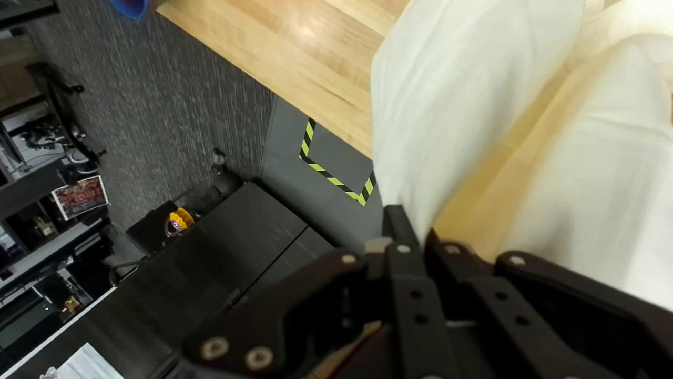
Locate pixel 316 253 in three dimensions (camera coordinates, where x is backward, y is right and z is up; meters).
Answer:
(-2.542, -0.132, -0.420)

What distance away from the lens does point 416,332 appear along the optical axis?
0.081 meters

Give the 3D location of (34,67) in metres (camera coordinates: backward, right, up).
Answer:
(-3.786, -2.966, 1.203)

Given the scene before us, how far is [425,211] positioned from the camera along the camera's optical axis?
0.153 meters

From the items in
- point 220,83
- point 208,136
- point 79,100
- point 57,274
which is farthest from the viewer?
point 57,274

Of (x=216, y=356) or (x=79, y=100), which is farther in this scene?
(x=79, y=100)

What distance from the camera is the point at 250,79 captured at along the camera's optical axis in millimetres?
2118

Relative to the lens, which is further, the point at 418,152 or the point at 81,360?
the point at 81,360

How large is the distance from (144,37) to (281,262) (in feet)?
5.610

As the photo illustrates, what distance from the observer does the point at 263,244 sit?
244.4 cm

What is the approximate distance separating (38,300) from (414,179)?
6.794 m

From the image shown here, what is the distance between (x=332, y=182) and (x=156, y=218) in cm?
160.3

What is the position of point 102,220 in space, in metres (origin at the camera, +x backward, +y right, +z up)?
(-5.578, -3.389, -0.450)

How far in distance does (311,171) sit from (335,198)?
21.5cm

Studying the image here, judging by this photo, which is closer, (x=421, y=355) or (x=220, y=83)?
(x=421, y=355)

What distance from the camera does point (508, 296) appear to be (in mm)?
95

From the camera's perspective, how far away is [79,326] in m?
1.931

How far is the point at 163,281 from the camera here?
214.6 centimetres

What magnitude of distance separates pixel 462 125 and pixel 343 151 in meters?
1.866

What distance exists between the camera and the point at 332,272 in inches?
4.38

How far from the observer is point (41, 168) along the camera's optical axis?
4.425 metres

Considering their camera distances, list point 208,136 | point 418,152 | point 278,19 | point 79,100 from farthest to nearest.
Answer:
1. point 79,100
2. point 208,136
3. point 278,19
4. point 418,152

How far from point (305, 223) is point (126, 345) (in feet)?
4.013
